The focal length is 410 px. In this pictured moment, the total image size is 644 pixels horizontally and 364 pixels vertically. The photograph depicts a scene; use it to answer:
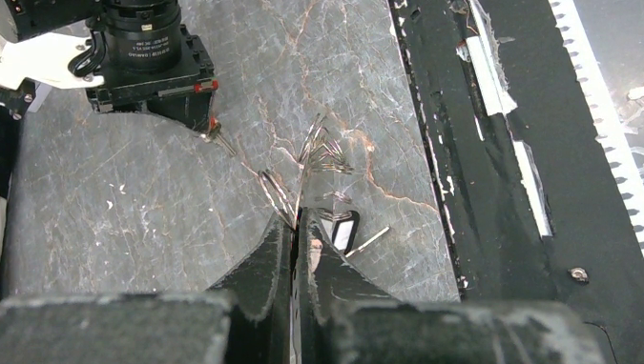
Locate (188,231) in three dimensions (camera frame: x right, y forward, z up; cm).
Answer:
(-13.6, 41.3, -5.0)

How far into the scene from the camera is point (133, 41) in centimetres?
28.2

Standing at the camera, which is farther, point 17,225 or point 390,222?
point 17,225

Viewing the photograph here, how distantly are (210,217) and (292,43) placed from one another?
19.2 cm

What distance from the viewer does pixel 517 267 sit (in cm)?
30.0

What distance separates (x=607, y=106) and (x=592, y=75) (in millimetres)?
25

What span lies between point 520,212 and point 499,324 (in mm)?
301

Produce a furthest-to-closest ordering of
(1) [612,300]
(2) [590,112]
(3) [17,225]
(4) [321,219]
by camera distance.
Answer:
(3) [17,225] → (4) [321,219] → (2) [590,112] → (1) [612,300]

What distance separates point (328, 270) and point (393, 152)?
0.267 metres

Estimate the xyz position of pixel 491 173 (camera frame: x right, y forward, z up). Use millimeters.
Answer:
(128, 318, 6)

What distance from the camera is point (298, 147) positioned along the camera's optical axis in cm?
38.3

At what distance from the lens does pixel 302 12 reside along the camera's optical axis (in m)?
0.405

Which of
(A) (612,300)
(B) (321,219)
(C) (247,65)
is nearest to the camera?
(A) (612,300)

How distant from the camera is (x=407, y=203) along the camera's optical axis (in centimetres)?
33.8

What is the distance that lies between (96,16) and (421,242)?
0.290 metres

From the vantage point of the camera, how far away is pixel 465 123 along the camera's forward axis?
331mm

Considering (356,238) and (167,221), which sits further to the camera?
(167,221)

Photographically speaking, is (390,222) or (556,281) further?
(390,222)

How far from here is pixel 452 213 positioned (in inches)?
12.76

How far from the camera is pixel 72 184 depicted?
0.488 metres

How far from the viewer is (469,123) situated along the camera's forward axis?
0.330m

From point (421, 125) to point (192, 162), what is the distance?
0.234m

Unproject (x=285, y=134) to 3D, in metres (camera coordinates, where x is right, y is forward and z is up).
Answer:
(-0.035, 0.390, 0.045)
